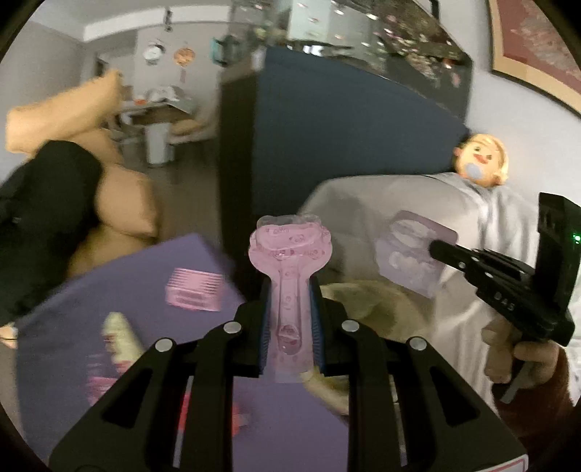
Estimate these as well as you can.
Q1. Along the viewing direction, how far away is the purple table located at (109, 291)?
A1. Roughly 30.3 centimetres.

Q2. Given the spot at pixel (297, 398) and the spot at pixel (389, 358), return the one farther from the camera.
A2. The spot at pixel (297, 398) is farther.

Q3. Along the viewing direction, how far away is the spot at pixel (212, 74)?
A3. Maybe 313.0 centimetres.

Q4. Quick one: depth of the spot at pixel (155, 85)?
A4. The spot at pixel (155, 85) sits about 274.7 centimetres away.

Q5. Is the spot at pixel (427, 130) at less than 140 centimetres from the camera?
A5. Yes

Q6. What's the z-distance of the spot at pixel (459, 211) from the camera?
A6. About 41.8 centimetres.

Q7. Depth reading at the spot at pixel (198, 130)?
A7. Around 181.0 centimetres.

